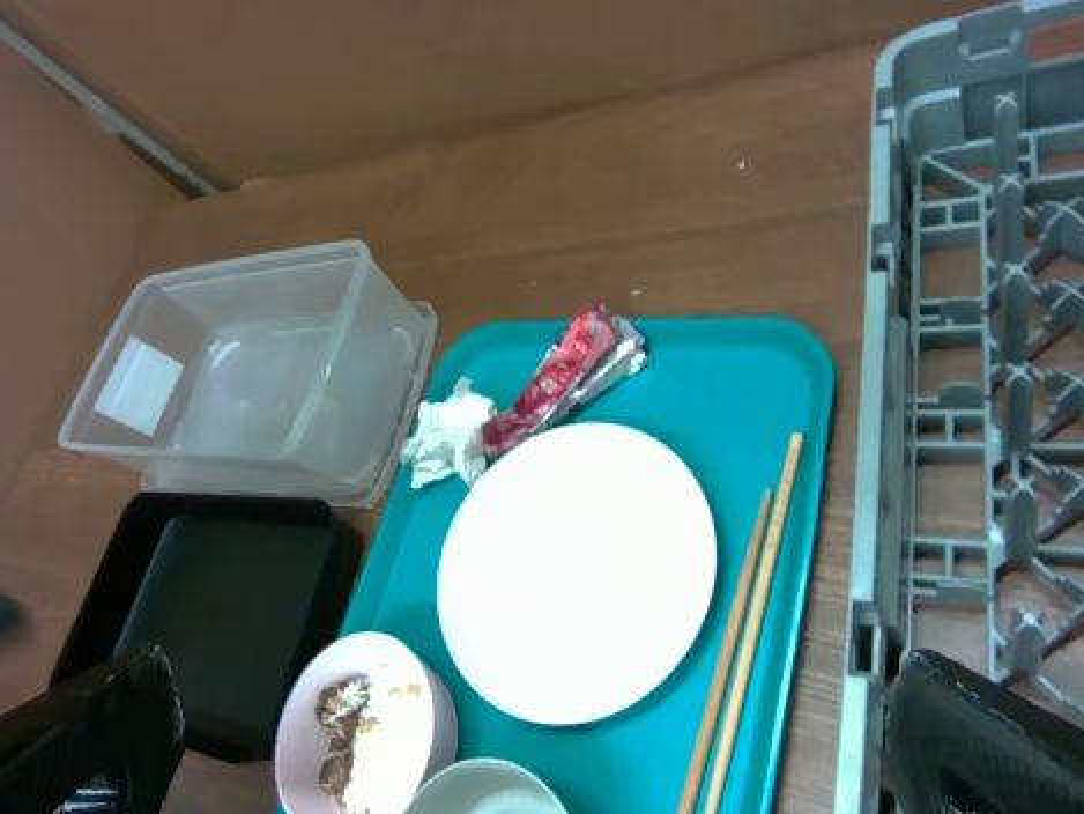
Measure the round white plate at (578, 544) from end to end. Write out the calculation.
True span ~ 18.4 cm
Endpoints: (508, 710), (645, 435)
Apparent span = sqrt((645 - 508)**2 + (710 - 435)**2) = 307 px
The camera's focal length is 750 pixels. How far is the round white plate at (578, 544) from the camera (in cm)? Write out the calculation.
Depth = focal length * true span / apparent span = 750 * 18.4 / 307 = 45.0 cm
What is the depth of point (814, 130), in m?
0.55
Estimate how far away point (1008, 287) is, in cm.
33.7
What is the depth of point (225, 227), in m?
0.94
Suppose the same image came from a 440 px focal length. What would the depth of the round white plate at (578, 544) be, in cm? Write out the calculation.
Depth = focal length * true span / apparent span = 440 * 18.4 / 307 = 26.4 cm
